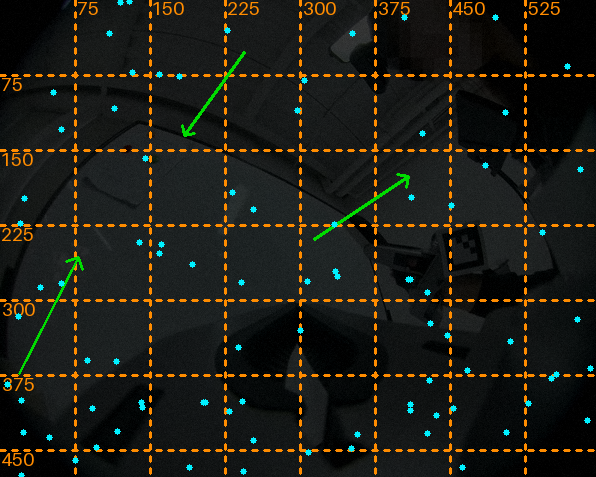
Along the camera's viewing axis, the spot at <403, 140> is 119.2 cm out.
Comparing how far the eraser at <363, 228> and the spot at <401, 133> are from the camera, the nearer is the eraser at <363, 228>.
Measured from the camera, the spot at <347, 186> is 169.6 cm away.
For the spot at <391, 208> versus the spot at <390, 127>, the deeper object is the spot at <391, 208>.
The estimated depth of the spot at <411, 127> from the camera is 108.4 cm.
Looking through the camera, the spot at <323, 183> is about 178.9 cm away.
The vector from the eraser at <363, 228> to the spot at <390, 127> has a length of 159.8 cm.
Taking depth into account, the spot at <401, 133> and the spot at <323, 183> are 112.8 cm apart.
